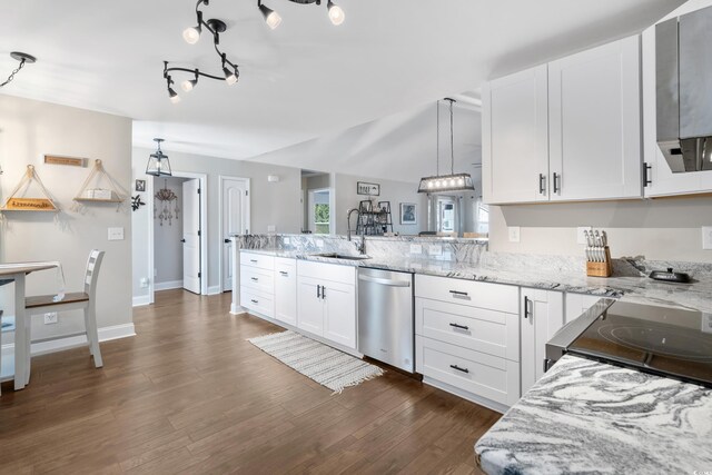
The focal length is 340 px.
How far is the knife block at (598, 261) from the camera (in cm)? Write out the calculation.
Opposite edges: (598, 246), (598, 277)
True size ≈ 18.5 cm
Size in pixels = 277 - 246 = 31 px
Depth = focal length × true size / size in pixels = 340 × 18.5 / 31 = 202.9 cm
